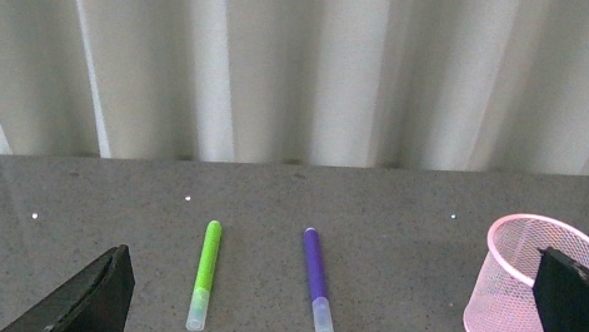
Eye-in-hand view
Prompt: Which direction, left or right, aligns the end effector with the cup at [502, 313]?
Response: right

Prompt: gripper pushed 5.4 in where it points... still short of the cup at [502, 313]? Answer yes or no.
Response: yes

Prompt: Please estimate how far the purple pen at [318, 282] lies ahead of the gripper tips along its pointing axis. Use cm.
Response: 27.3 cm

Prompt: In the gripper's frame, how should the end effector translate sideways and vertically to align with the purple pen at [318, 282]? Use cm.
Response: 2.4 cm to the right, 26.3 cm down

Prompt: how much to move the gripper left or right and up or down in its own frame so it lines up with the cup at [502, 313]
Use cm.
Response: 16.3 cm to the right, 22.8 cm down

